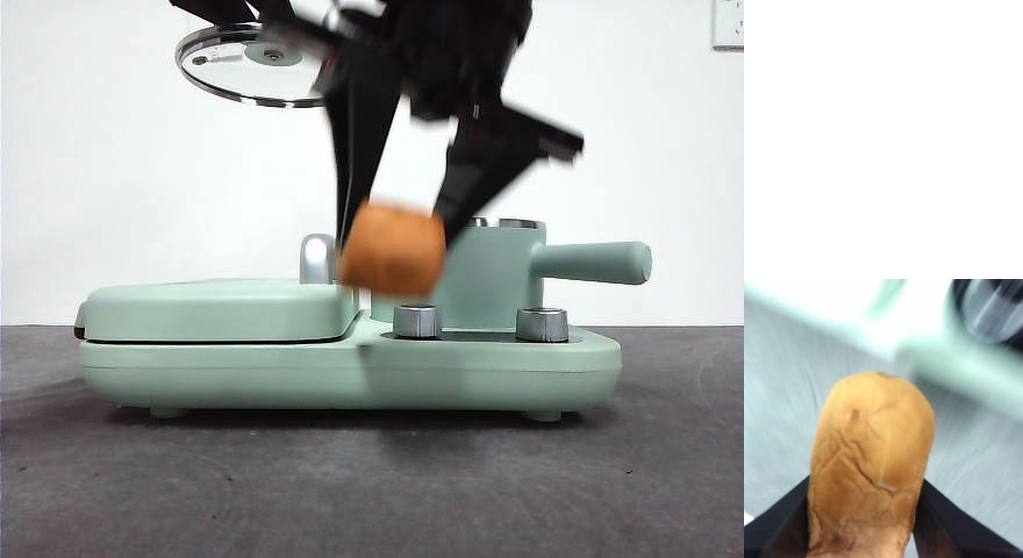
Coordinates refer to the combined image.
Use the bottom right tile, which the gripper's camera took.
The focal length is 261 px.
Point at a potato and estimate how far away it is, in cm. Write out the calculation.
Pixel: (869, 467)
Endpoints: (811, 457), (922, 482)
Span in pixels = sqrt((922 - 811)^2 + (482 - 457)^2) = 114 px
Real span ≈ 4.1 cm
Distance from the camera = focal length * real span / span in pixels = 261 * 4.1 / 114 = 9.4 cm
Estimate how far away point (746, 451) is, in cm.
26.4
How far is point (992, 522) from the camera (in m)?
0.215
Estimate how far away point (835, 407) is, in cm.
9.0
